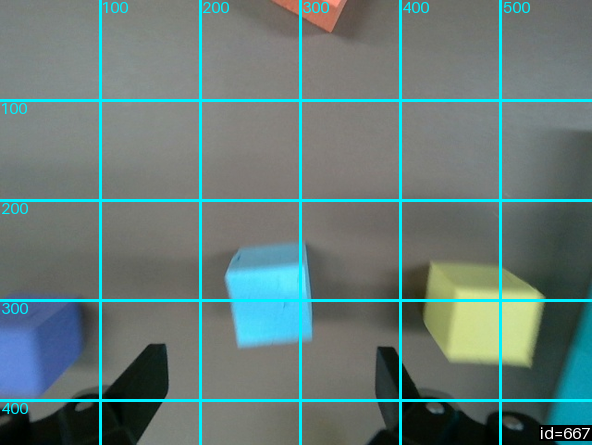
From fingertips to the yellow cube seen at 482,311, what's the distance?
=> 7.1 inches
